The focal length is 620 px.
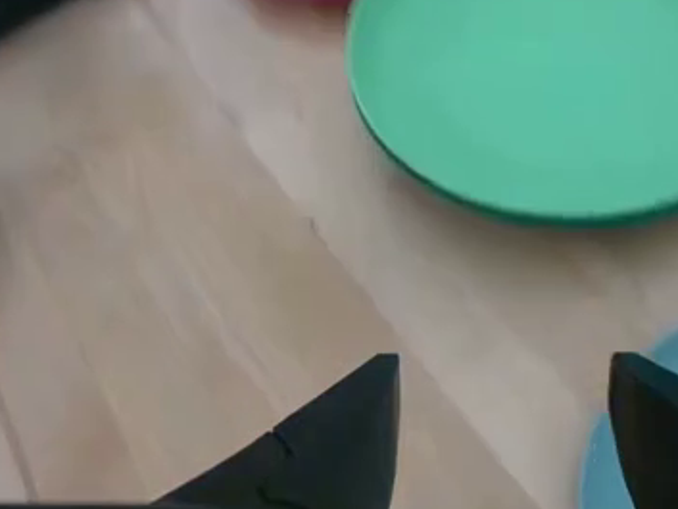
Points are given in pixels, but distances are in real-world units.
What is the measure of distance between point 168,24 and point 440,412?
34.9 cm

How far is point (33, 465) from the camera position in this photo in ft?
1.104

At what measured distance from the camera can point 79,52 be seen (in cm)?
48.7

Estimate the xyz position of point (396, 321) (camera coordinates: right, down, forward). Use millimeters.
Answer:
(30, 34, 315)

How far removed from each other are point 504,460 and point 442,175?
0.463 ft

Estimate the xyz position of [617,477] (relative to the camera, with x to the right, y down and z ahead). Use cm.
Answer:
(11.8, 9.5, 24.6)

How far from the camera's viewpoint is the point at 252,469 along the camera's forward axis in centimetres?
6.6

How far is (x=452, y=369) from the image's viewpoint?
0.296m

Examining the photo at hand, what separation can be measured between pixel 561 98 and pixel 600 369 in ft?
0.512

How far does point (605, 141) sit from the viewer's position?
316 millimetres

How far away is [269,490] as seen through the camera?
0.203ft

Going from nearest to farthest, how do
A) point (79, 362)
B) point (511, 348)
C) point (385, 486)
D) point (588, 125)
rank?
point (385, 486) → point (511, 348) → point (588, 125) → point (79, 362)

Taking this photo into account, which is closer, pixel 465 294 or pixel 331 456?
pixel 331 456

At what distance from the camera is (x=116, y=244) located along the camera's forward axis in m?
0.390

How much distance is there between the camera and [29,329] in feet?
1.243

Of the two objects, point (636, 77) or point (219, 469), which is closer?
point (219, 469)

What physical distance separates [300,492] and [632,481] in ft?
0.187

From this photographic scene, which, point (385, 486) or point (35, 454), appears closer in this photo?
point (385, 486)

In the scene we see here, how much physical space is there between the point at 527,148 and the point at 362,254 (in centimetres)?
10.7

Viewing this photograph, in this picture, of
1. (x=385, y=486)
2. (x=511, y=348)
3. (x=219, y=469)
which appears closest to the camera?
(x=219, y=469)

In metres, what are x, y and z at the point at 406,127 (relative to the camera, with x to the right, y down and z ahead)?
(0.037, -0.068, 0.336)

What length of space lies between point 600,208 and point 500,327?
7.7 centimetres

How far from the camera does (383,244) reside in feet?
1.111
